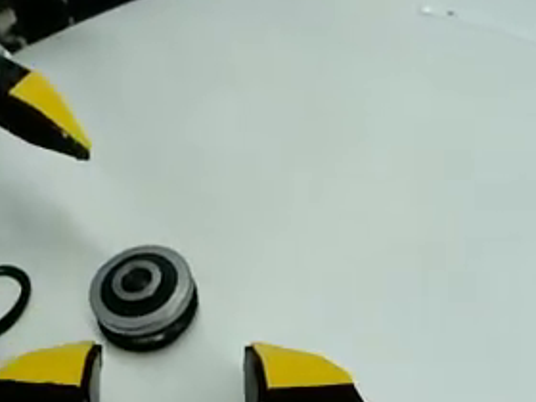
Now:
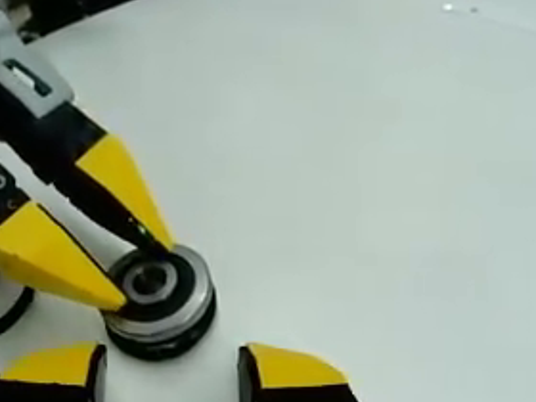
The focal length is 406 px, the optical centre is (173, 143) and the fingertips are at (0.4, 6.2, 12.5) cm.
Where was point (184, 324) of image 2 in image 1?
[168, 318]
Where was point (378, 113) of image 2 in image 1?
[356, 117]
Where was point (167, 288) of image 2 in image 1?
[152, 285]
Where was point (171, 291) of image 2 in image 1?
[156, 289]
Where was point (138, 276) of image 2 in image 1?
[126, 275]
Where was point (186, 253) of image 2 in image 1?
[169, 254]
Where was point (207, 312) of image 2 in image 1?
[189, 307]
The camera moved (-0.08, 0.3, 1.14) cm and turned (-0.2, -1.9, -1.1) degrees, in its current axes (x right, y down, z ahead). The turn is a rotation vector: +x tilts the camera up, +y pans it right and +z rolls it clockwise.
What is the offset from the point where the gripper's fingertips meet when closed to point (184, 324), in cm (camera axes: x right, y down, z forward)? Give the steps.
Match in image 1: (168, 318)
Lens distortion: too large to triangulate
Depth by eye ≈ 12.5 cm
Right of the camera ≈ 0.3 cm
Down from the camera ≈ 6.0 cm
From the fingertips = (right, down, depth) − fingertips = (0.3, 6.0, 12.5) − (0.4, 6.2, 12.5) = (-0.1, -0.2, 0.0) cm
Would closing now pinch that exact spot? yes
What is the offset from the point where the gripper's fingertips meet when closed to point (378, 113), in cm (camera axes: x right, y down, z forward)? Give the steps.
Match in image 1: (356, 117)
Lens distortion: too large to triangulate
Depth by eye ≈ 22.5 cm
Right of the camera ≈ 12.5 cm
Down from the camera ≈ -1.8 cm
From the fingertips = (right, down, depth) − fingertips = (12.5, -1.8, 22.5) − (0.4, 6.2, 12.5) = (12.1, -8.0, 10.0) cm
Would closing now pinch that exact spot? no
